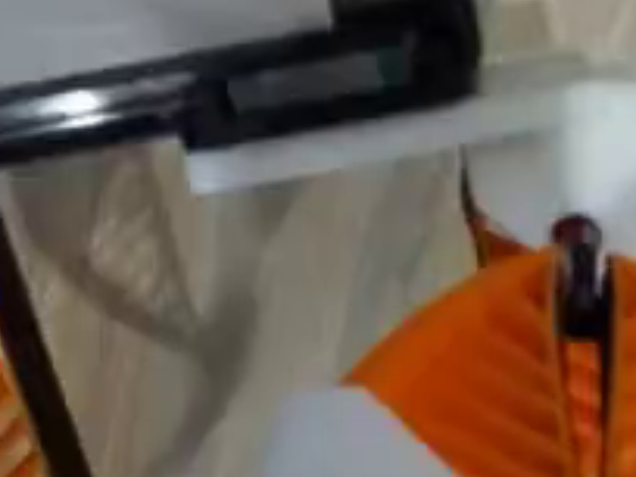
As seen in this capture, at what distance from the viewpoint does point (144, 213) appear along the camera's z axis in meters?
0.407

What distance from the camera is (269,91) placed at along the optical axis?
19.5 cm

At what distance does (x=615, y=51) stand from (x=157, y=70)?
22.9cm

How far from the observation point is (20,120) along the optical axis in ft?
0.652

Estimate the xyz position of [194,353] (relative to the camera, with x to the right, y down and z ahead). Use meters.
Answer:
(-0.042, 0.041, 0.422)

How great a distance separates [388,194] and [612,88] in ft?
0.669

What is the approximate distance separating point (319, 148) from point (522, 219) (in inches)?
1.71

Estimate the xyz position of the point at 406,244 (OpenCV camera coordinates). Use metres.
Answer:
(0.032, 0.002, 0.405)

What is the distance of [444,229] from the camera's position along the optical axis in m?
0.403

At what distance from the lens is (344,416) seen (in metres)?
0.162

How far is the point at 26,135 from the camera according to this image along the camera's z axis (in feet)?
0.666

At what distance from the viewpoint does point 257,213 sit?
0.405 metres

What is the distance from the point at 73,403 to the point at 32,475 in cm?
18.0

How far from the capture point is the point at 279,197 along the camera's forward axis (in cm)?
40.3

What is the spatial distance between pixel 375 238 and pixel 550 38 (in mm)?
92

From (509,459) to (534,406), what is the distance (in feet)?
0.034

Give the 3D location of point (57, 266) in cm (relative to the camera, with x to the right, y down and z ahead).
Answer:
(-8.5, 1.0, 41.4)

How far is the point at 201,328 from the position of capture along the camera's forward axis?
1.375ft
